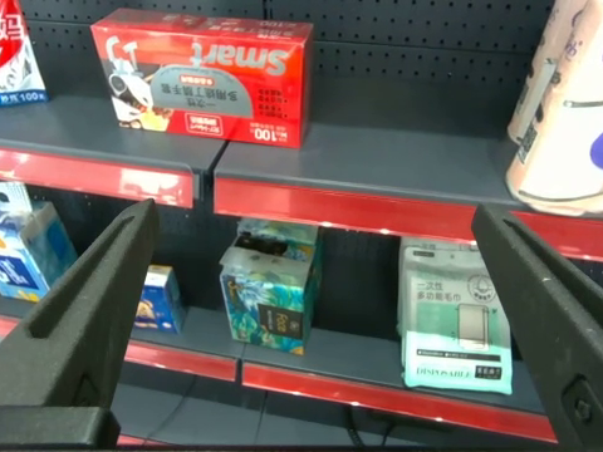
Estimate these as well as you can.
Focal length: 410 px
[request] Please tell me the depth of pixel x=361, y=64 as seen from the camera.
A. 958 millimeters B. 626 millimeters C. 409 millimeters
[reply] B
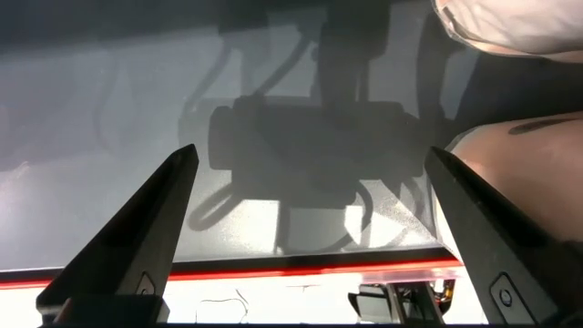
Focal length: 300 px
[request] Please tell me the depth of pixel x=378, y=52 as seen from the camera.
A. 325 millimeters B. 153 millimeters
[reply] B
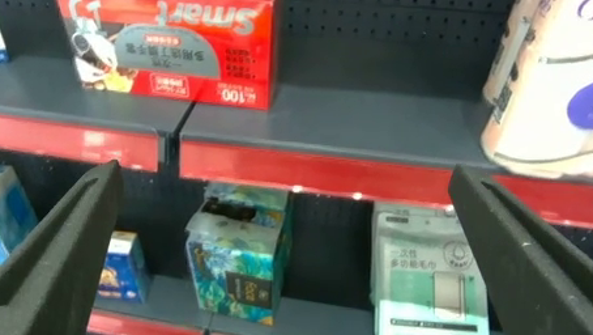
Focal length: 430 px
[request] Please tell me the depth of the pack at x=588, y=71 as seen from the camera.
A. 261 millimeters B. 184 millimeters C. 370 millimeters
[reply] C
